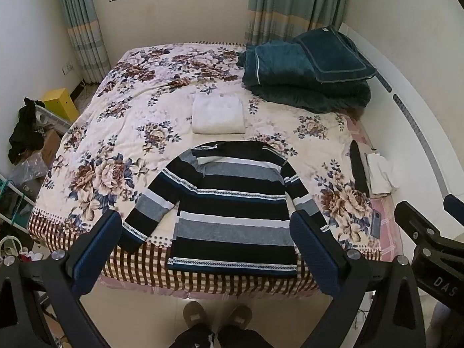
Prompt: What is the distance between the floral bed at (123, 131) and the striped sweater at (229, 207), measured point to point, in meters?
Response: around 0.612 m

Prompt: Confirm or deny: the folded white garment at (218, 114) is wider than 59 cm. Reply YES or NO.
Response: NO

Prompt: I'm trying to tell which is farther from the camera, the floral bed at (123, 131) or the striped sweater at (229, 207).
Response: the floral bed

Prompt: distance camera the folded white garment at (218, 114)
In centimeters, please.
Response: around 95.0 cm

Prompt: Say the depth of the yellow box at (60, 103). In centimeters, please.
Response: around 134.8 cm

